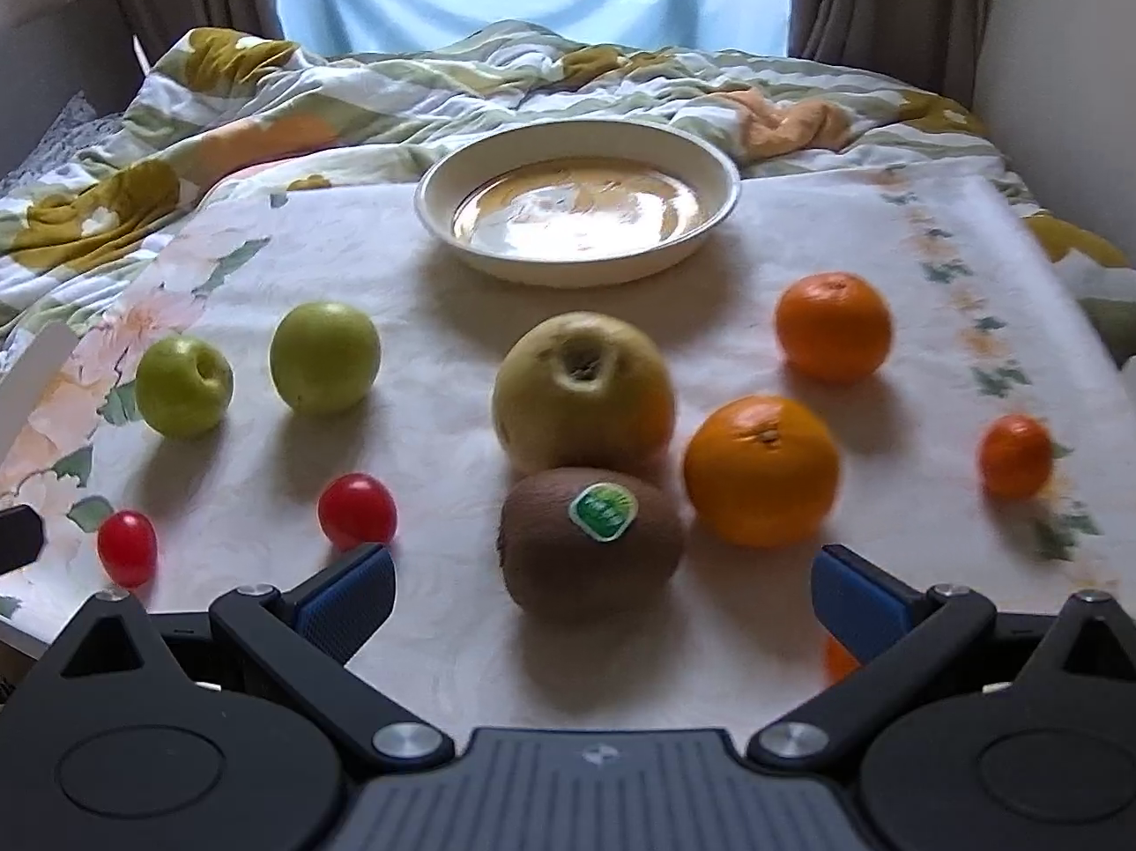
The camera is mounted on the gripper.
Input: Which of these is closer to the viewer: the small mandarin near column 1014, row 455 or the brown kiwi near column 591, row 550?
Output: The brown kiwi
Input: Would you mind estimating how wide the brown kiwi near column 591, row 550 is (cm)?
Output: Around 6.0 cm
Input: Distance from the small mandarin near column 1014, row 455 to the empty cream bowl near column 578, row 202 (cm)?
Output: Around 29.4 cm
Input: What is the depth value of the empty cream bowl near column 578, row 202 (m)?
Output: Around 0.407 m
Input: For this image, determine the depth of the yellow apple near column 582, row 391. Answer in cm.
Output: Around 22.4 cm
